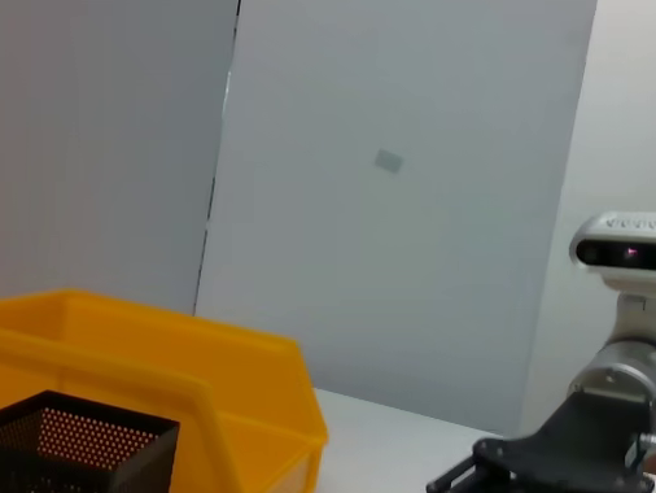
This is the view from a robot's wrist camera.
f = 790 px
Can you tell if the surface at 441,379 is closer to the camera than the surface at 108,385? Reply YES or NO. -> NO
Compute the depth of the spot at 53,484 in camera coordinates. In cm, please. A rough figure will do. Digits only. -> 31
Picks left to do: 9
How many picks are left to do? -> 9 picks
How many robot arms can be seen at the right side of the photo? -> There is one robot arm at the right side.
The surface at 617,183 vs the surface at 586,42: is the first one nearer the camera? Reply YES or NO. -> NO
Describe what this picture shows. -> A yellow bin and a black perforated container sit at the lower left, with part of a robot arm carrying a camera at the right and plain pale grey panels behind them.
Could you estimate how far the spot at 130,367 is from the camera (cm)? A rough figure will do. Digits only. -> 42
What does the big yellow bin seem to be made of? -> Plastic
